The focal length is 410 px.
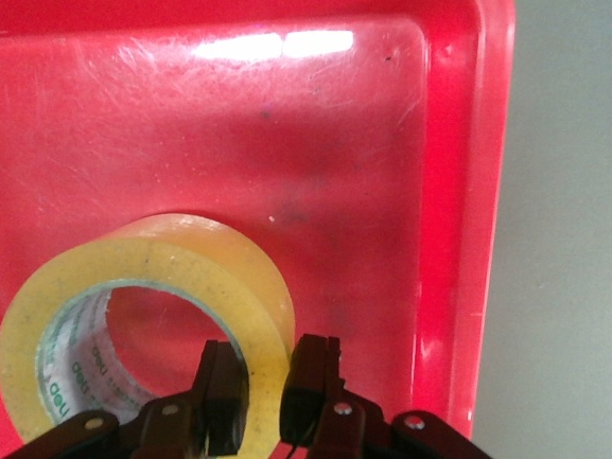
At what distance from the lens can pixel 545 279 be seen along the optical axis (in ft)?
0.730

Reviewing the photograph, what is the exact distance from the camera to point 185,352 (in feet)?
0.722

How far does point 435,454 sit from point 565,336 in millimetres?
187

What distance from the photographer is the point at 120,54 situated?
6.69 inches

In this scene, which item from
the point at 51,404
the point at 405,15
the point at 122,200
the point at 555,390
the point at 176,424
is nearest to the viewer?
the point at 176,424

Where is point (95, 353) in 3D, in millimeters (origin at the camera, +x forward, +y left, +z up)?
(184, 96, -57)

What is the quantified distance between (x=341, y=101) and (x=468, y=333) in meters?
0.125

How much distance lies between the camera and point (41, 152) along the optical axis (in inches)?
7.13

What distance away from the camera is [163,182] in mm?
190

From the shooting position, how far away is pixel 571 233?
215 millimetres

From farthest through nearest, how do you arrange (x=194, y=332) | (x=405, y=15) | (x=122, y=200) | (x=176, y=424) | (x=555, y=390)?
(x=555, y=390), (x=194, y=332), (x=122, y=200), (x=405, y=15), (x=176, y=424)

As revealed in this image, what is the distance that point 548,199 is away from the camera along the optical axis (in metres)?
0.207

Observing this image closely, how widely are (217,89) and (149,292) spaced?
10.6 cm

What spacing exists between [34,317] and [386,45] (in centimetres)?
17.3

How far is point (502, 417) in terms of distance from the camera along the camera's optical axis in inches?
9.93

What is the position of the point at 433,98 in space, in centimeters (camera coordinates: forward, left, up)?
(18.3, -5.6, 5.8)

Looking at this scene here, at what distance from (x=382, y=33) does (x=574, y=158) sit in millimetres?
113

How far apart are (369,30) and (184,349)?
18.2cm

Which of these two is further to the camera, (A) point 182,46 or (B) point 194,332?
(B) point 194,332

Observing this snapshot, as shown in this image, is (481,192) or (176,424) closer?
(176,424)

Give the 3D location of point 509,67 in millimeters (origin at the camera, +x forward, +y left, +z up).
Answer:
(158, -78, 62)

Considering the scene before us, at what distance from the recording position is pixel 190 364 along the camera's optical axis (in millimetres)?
222

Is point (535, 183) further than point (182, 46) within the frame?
Yes
